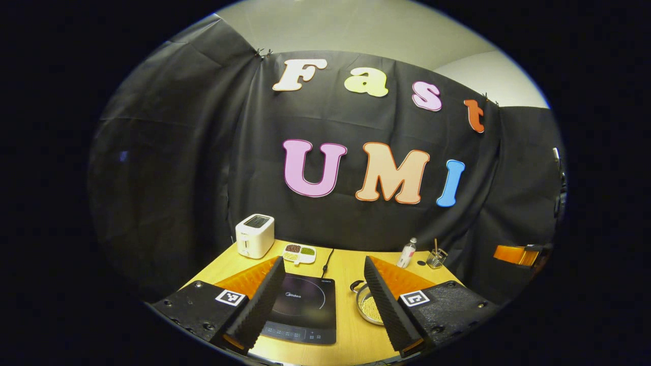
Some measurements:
Checking the pot at (370, 304) against the point at (372, 77), the farther from the camera turns out to be the point at (372, 77).
Between the table at (351, 269) and the point at (459, 219), the one that lies farther from the camera is the point at (459, 219).
Along the camera's viewing axis, the point at (380, 196) is 75 centimeters out.
Measured in 3D, the distance from the point at (459, 219) to the point at (372, 77) is 106 centimeters.
The z-distance from the camera to the point at (280, 145) is 76 centimeters.
The range from the camera to the point at (368, 158) is 71 centimeters.
The segment joining the table at (351, 269) and the pot at (370, 304) has a length of 28 centimeters.
Along the camera's viewing axis, the point at (311, 288) is 43 centimeters out.
